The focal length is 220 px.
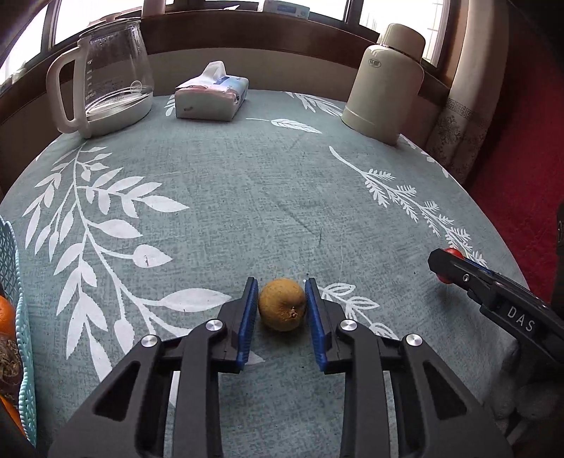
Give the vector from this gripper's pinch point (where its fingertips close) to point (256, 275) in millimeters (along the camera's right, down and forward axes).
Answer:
(-15, -7, 3)

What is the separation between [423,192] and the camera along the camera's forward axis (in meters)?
0.252

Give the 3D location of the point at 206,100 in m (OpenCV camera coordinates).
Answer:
(-0.104, -0.183, 0.250)

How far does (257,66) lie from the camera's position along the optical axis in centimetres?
44.3

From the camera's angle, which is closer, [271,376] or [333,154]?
[271,376]

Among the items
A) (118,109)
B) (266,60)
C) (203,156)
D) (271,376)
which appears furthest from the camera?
(266,60)

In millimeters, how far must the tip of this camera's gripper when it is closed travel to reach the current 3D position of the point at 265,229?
47

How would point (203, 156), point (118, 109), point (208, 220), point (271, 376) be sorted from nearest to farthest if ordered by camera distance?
point (271, 376)
point (208, 220)
point (203, 156)
point (118, 109)

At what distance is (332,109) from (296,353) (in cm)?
46.1

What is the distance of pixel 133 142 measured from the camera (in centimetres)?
20.7

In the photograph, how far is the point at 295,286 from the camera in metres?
0.109

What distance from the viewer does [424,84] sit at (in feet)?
1.824

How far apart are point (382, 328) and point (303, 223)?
9.9 cm

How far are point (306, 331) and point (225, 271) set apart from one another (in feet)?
0.200

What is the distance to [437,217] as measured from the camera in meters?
0.221

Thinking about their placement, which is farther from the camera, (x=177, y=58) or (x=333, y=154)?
(x=177, y=58)

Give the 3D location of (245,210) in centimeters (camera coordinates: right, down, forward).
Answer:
(-2.8, -1.7, 16.7)

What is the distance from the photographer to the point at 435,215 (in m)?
0.223

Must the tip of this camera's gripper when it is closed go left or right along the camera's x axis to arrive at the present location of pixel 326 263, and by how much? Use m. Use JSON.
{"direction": "right", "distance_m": 0.032}

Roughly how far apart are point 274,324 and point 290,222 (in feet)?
0.278

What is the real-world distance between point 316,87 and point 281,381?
2.197 feet

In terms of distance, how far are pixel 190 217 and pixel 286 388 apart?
131 mm

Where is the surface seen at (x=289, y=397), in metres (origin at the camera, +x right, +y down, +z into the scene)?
(0.004, 0.086, 0.088)

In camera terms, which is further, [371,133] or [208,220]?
[371,133]

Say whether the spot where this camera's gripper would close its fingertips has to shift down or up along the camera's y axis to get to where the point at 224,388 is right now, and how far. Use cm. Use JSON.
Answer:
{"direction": "down", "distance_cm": 4.5}

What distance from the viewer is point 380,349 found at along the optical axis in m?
0.066

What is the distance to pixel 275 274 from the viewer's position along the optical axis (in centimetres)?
13.6
